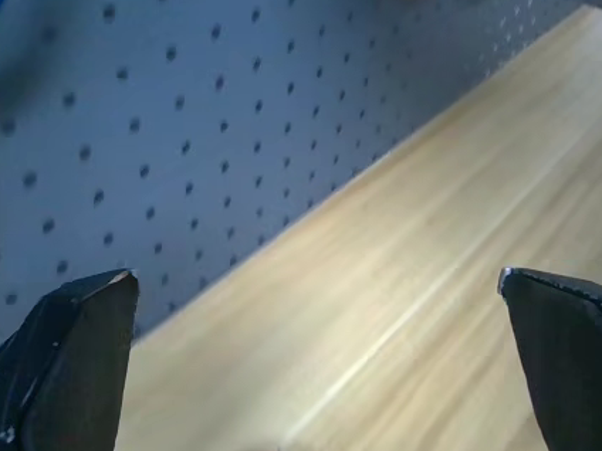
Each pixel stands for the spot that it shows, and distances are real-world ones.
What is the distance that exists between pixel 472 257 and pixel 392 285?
0.059 metres

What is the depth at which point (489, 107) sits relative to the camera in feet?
1.576

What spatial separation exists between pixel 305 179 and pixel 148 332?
0.135 meters

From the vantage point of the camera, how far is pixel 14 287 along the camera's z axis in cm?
23.0

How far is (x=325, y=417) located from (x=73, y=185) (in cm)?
16.7

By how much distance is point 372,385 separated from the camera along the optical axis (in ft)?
0.975

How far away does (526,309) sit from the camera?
103 mm

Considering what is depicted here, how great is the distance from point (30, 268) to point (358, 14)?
21.4cm

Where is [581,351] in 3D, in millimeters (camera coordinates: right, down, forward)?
(42, 19, 84)

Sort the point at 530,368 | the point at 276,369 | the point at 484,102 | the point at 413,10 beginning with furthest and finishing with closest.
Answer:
the point at 484,102, the point at 413,10, the point at 276,369, the point at 530,368

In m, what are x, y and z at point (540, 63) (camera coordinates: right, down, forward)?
(0.224, -0.153, 0.536)

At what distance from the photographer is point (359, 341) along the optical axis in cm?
31.6

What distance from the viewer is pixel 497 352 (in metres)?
0.315

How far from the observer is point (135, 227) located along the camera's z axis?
0.267 m

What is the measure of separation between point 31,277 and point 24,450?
0.194 meters

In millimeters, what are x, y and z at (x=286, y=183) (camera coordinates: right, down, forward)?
(-9, -25, 344)

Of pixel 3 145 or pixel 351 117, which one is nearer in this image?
pixel 3 145

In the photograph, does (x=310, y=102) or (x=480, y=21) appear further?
(x=480, y=21)

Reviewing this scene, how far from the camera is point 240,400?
28.8 cm

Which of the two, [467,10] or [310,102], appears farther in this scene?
[467,10]

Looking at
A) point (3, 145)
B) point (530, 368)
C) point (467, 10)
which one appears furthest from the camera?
point (467, 10)

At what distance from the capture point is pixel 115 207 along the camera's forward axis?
251mm

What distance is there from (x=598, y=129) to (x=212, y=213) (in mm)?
342
